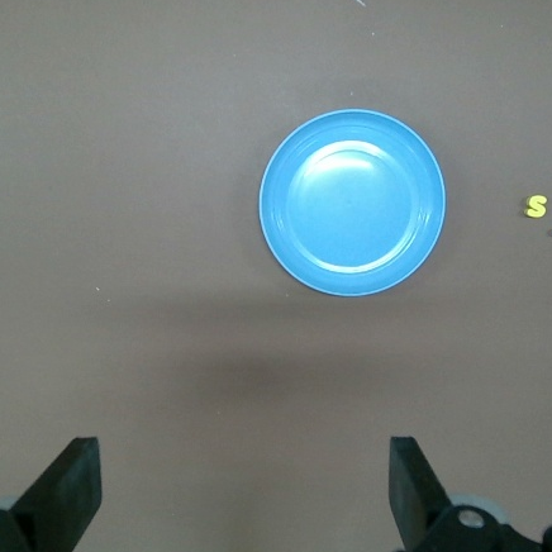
Give the depth of the blue plate at 353,188 relative to the camera.
About 53.3 centimeters.
will need to grip the blue plate at 353,188, how wide is it
That'd be about 19.6 centimeters.
